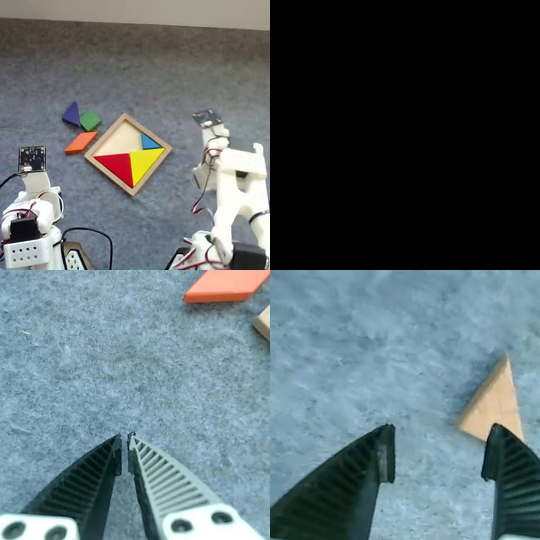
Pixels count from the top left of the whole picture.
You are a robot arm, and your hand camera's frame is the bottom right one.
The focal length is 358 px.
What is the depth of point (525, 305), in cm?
13.3
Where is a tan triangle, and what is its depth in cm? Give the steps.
Position in the image: (494, 405)
Opposite edges: (464, 408), (516, 398)
Size in the image = sqrt((516 - 464)^2 + (408 - 398)^2) = 53 px
True size: about 2.1 cm
Depth = focal length * true size / size in the image = 358 * 2.1 / 53 = 14.2 cm
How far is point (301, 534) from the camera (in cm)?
7.9
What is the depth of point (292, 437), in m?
0.158
